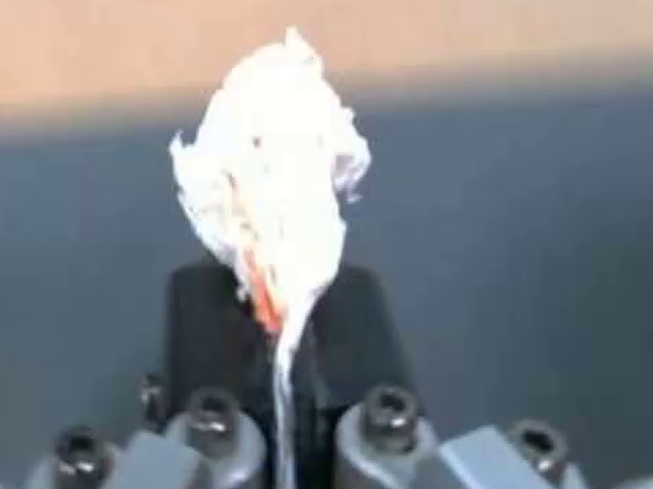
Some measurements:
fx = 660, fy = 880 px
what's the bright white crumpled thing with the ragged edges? It looks like a crumpled piece of tissue or thin cloth, though the overexposure makes the material hard to confirm.
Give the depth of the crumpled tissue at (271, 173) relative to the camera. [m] 0.128 m
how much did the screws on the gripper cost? Can't tell the price of the screws from a photo.
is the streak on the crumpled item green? No, the streak on it is orange-red.
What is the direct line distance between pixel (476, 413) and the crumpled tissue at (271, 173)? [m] 0.113 m
